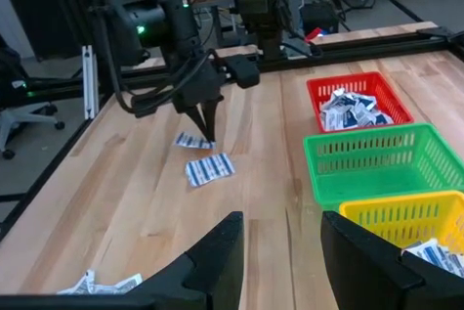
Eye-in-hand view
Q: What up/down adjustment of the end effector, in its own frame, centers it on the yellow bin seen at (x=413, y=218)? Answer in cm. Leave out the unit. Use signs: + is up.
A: -9
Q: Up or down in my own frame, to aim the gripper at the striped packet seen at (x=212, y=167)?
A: down
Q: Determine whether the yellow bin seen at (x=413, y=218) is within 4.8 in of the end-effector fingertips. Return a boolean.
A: False
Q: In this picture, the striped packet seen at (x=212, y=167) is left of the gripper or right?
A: left
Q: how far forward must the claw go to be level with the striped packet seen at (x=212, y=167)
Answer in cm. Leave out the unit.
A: 33
